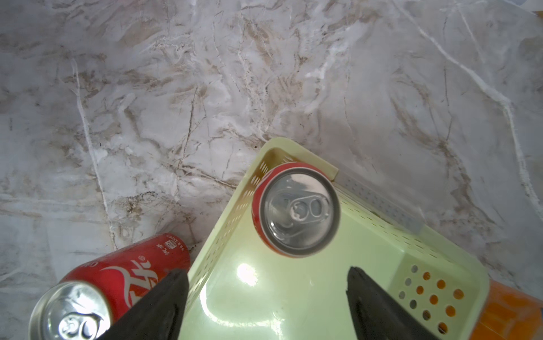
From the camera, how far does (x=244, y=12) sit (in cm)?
26.5

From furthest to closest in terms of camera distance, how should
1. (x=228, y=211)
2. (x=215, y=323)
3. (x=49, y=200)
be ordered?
(x=49, y=200) > (x=215, y=323) > (x=228, y=211)

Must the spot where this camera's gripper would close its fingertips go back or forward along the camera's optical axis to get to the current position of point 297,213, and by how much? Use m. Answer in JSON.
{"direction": "forward", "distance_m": 0.033}

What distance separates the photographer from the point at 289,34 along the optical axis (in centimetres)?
26.1

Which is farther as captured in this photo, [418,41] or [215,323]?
[418,41]

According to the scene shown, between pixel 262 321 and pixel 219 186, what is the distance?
159 millimetres

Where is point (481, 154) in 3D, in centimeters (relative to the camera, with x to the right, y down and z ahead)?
(27.2, -1.7, 24.1)

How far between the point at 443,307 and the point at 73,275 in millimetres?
297

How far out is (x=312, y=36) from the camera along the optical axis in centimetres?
26.0

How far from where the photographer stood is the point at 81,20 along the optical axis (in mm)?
269

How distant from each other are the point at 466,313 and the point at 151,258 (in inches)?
10.63

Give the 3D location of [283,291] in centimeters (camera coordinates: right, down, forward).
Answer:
(1.9, 13.7, 22.9)

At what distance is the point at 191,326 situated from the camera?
0.226m

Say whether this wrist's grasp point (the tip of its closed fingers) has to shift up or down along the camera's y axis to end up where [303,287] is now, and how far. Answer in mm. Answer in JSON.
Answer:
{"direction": "down", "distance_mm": 82}

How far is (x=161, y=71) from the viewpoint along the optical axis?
0.855 ft

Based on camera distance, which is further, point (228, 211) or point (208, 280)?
point (208, 280)

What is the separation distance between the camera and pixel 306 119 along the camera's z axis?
25.1 centimetres

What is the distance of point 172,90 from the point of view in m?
0.258

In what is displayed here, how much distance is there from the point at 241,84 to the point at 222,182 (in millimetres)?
125

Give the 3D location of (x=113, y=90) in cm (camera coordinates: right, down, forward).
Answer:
(-21.1, -10.0, 26.0)

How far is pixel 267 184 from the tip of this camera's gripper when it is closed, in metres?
0.053

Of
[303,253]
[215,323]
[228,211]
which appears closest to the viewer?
[303,253]

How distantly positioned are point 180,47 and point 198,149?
0.137m

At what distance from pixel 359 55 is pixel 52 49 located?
425 mm

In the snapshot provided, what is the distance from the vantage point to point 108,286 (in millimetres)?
133

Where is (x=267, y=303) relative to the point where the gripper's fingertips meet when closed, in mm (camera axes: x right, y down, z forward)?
(-1, 99, 133)

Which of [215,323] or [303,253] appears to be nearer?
[303,253]
